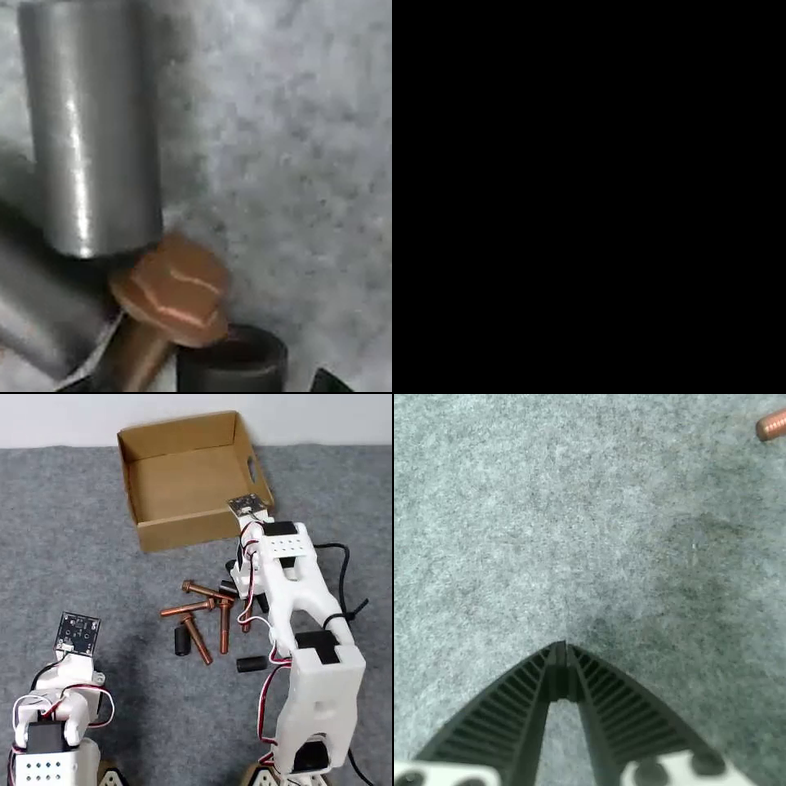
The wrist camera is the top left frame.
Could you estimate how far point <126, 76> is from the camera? It's 10.0 cm away.
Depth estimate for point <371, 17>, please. About 11.7 cm from the camera.
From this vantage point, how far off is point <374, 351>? That's 13.1 cm.
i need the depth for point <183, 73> Point <183, 73> sits about 11.8 cm away.
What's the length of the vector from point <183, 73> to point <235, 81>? About 0.8 cm apart.
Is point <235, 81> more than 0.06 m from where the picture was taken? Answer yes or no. yes
